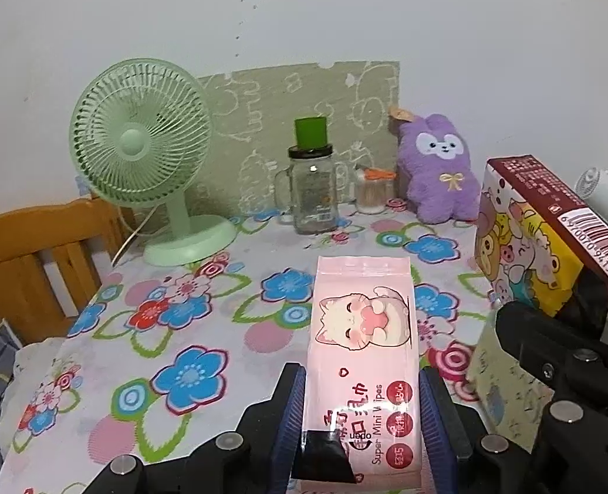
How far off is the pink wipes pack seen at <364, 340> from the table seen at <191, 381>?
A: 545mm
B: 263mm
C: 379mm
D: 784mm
B
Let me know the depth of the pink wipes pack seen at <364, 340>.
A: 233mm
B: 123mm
B
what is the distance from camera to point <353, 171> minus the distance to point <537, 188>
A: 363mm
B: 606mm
B
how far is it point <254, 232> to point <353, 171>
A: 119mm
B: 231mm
B
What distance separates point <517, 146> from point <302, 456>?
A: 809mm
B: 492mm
A
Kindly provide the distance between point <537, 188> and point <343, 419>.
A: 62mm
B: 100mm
B
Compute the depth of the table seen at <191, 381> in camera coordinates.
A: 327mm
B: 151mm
A
